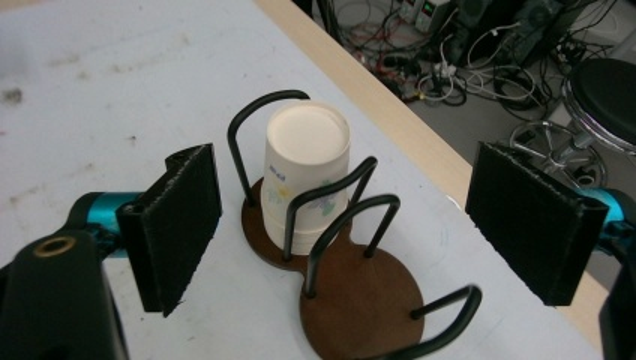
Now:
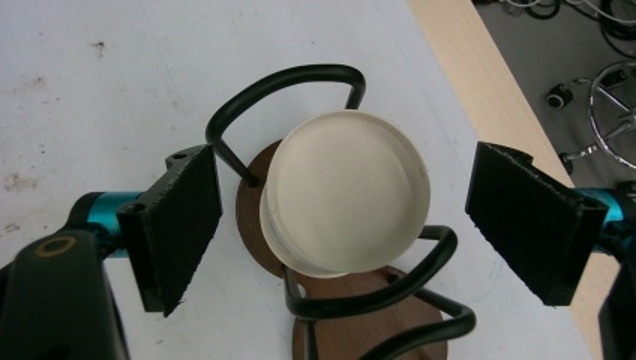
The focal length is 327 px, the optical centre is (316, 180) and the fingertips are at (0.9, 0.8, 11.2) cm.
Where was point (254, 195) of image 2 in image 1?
[254, 212]
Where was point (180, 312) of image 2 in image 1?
[205, 311]
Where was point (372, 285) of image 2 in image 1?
[357, 258]
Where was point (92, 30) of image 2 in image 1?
[126, 130]
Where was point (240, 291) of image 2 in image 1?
[253, 287]
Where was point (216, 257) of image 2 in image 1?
[230, 263]
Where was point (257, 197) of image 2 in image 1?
[257, 212]
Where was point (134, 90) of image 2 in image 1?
[158, 162]
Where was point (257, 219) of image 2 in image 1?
[259, 228]
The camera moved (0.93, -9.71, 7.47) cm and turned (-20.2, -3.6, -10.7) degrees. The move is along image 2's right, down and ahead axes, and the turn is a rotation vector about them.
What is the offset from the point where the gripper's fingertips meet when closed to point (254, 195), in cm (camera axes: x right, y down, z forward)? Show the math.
Same point in image 1: (254, 212)
Lens distortion: small
Corrected for the turn = (254, 212) rotated by (20.2, 3.6, 10.7) degrees = (279, 85)
Parallax in y = 85 − 195 = -110 px
Pixels from centre = 85 − 180 = -95 px
Depth = (focal length × move down − pixels from centre × move ahead) / parallax = (327 × (-9.71) − (-95) × 7.47) / (-110) = (-3175.17 − (-709.65)) / (-110) = -2465.52 / (-110) = 22.4 cm
Right of the camera = (x − centre x) × depth / focal length = (254 − 316) × 22.4 / 327 = -4.2 cm
Down from the camera = (y − centre y) × depth / focal length = (195 − 180) × 22.4 / 327 = 1.0 cm
Offset = (right, down, depth) − fingertips = (-4.2, 1.0, 22.4) − (0.9, 0.8, 11.2) = (-5.1, 0.2, 11.2) cm
Between the fingers? no
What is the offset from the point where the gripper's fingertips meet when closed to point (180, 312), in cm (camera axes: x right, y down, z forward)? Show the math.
Same point in image 1: (205, 311)
Lens distortion: small
Corrected for the turn = (205, 311) rotated by (20.2, 3.6, 10.7) degrees = (223, 170)
Parallax in y = 170 − 312 = -142 px
Pixels from centre = 170 − 180 = -10 px
Depth = (focal length × move down − pixels from centre × move ahead) / parallax = (327 × (-9.71) − (-10) × 7.47) / (-142) = (-3175.17 − (-74.7)) / (-142) = -3100.47 / (-142) = 21.8 cm
Right of the camera = (x − centre x) × depth / focal length = (180 − 316) × 21.8 / 327 = -9.1 cm
Down from the camera = (y − centre y) × depth / focal length = (312 − 180) × 21.8 / 327 = 8.8 cm
Offset = (right, down, depth) − fingertips = (-9.1, 8.8, 21.8) − (0.9, 0.8, 11.2) = (-10.0, 8.0, 10.6) cm
Between the fingers? no
